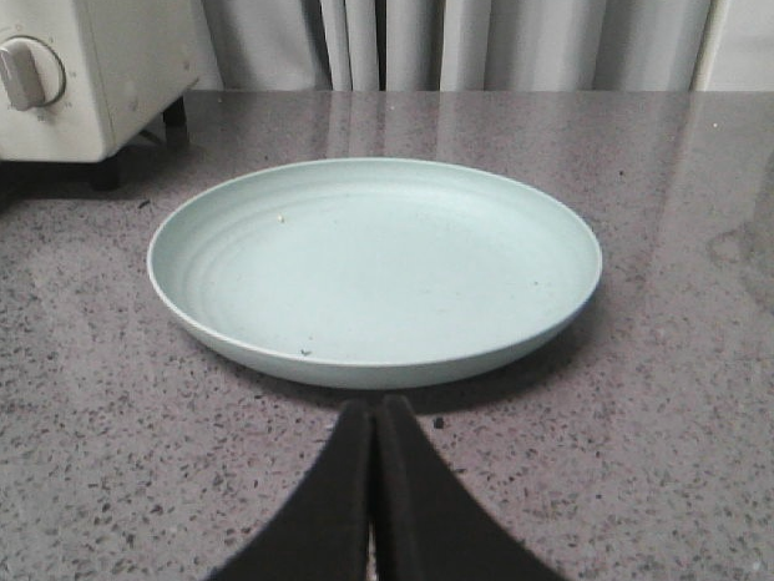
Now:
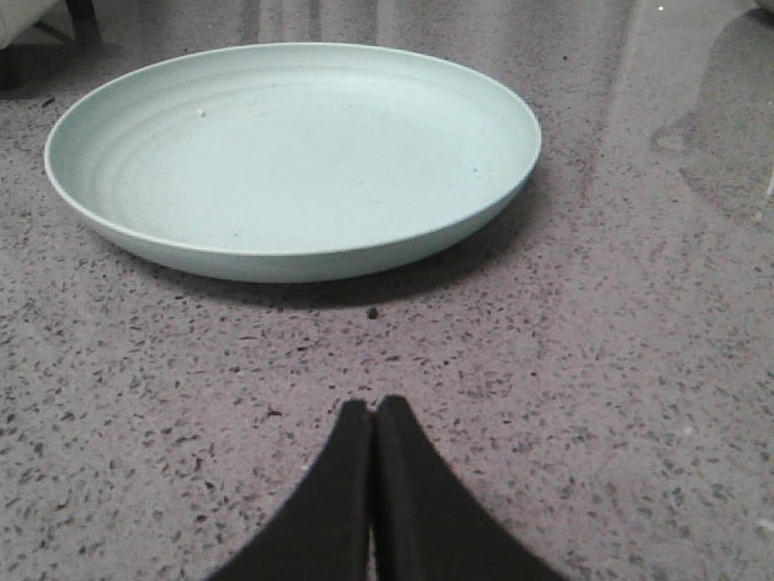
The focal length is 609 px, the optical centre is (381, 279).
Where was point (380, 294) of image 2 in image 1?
[446, 404]
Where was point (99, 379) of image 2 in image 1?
[185, 474]
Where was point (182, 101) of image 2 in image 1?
[264, 208]
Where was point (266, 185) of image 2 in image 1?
[338, 290]
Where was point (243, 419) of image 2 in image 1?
hidden
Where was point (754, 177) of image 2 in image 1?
out of view
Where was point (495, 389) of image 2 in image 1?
[560, 510]
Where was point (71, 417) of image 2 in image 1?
[160, 510]
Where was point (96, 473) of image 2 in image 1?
[182, 567]
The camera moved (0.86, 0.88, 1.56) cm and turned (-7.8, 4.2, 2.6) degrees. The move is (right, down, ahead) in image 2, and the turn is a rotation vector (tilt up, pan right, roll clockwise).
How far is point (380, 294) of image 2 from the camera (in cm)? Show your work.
In image 1: (446, 404)
Lens distortion: small
Corrected for the turn = (446, 404) rotated by (7.8, -4.2, -2.6) degrees = (404, 317)
Disparity in x = 404 − 380 = 24 px
Pixels from centre = 404 − 381 = 23 px
Depth = (focal length × move right − pixels from centre × move ahead) / disparity = (609 × 0.86 − 23 × 1.56) / 24 = (523.74 − 35.88) / 24 = 487.86 / 24 = 20.3 cm
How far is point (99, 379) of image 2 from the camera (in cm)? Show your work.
In image 1: (185, 474)
Lens distortion: small
Corrected for the turn = (185, 474) rotated by (7.8, -4.2, -2.6) degrees = (149, 399)
Disparity in x = 149 − 99 = 50 px
Pixels from centre = 149 − 381 = -232 px
Depth = (focal length × move right − pixels from centre × move ahead) / disparity = (609 × 0.86 − (-232) × 1.56) / 50 = (523.74 − (-361.92)) / 50 = 885.66 / 50 = 17.7 cm
